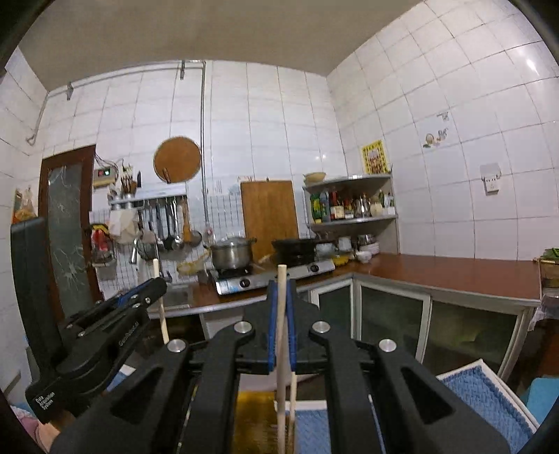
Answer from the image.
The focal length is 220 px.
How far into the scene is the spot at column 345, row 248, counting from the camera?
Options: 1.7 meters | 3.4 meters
1.7 meters
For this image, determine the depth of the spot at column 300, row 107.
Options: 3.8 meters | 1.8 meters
1.8 meters
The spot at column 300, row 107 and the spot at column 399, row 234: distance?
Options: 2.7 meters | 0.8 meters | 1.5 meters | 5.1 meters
1.5 meters
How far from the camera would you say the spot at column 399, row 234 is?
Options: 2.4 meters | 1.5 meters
1.5 meters
